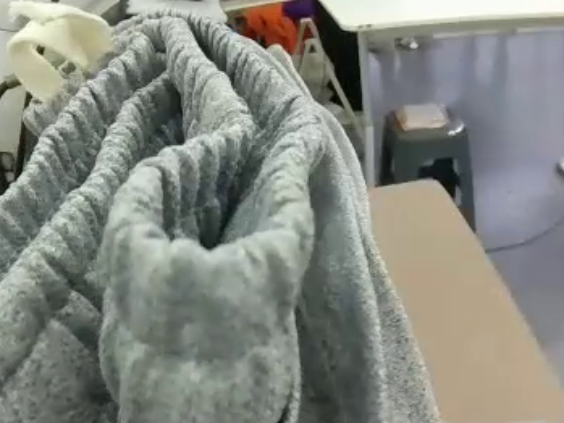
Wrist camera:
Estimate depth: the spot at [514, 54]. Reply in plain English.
It's roughly 3.60 meters from the lens.
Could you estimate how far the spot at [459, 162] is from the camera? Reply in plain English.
Depth: 2.01 meters.
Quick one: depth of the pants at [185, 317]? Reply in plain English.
It's 0.07 meters away.
